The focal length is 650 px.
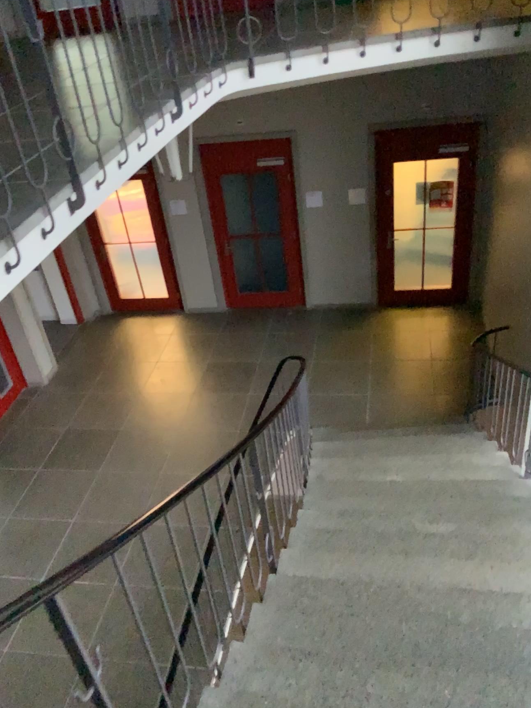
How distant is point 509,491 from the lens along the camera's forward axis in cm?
450

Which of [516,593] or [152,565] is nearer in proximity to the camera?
[152,565]

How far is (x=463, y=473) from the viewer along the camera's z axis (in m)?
4.88

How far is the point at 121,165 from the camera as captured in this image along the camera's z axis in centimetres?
345

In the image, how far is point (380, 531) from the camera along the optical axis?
12.5ft

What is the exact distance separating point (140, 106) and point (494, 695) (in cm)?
319

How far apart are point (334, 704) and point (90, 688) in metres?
1.03

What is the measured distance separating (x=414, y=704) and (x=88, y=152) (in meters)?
2.70

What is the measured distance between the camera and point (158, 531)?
1.96 meters

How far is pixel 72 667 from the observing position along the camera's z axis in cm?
151

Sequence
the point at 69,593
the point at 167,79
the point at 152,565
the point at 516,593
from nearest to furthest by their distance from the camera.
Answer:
the point at 69,593, the point at 152,565, the point at 516,593, the point at 167,79

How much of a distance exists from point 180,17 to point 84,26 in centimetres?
126

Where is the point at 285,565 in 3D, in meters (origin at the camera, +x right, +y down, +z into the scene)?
(0.10, 1.09, 3.34)

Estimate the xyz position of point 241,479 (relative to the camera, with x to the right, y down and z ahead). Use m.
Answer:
(-0.10, 0.56, 2.89)

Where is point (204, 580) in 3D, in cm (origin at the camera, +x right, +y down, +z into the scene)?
(-22, 82, 234)

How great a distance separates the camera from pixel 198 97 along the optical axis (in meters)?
4.22

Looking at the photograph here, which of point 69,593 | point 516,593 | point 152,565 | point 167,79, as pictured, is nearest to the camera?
point 69,593

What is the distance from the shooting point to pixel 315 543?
3.65 metres

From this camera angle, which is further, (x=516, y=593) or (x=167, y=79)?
(x=167, y=79)

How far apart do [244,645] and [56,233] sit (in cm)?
187

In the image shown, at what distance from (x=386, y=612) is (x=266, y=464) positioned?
3.34 feet

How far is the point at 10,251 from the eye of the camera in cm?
245
